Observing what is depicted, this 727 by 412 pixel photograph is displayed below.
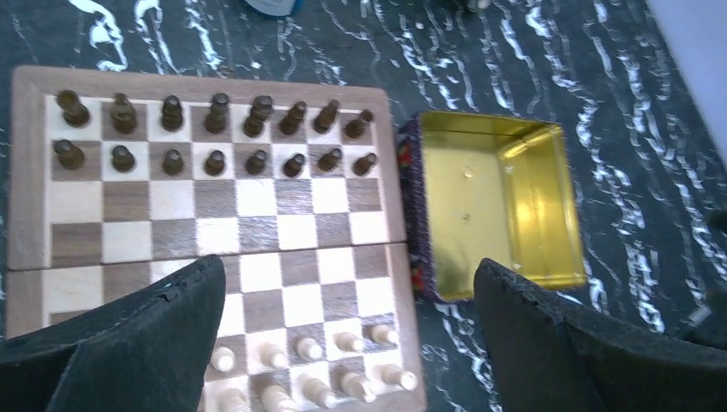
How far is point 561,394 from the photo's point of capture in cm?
8.6

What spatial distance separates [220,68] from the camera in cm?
37.4

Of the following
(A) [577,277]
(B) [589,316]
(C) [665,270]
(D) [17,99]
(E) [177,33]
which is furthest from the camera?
(C) [665,270]

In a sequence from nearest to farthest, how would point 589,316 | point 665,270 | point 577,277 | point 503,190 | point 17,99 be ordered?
point 589,316
point 17,99
point 577,277
point 503,190
point 665,270

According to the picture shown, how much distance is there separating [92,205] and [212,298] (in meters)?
0.214

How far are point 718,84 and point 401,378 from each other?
2.104ft

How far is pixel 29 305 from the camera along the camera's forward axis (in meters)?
0.267

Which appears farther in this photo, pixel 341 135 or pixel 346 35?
pixel 346 35

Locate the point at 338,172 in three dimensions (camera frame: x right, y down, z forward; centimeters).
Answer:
(-2.2, -2.8, 36.8)

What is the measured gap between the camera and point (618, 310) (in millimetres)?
496

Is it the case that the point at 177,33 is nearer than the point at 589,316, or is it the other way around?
the point at 589,316

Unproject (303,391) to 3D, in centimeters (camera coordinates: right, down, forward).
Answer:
(-4.6, 14.0, 32.1)

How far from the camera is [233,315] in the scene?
31.3 centimetres

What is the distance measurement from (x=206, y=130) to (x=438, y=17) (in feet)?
0.963

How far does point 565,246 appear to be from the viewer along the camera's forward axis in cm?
42.7

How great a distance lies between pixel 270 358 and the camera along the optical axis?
31.3 cm

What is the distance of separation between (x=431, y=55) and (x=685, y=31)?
1.442ft

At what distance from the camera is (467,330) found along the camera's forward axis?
415mm

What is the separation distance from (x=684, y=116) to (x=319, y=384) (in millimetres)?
630

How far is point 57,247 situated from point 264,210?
140 millimetres

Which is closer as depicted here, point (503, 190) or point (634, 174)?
point (503, 190)

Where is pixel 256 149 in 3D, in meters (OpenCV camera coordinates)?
(-0.080, -0.042, 0.322)

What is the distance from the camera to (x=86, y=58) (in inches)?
13.15
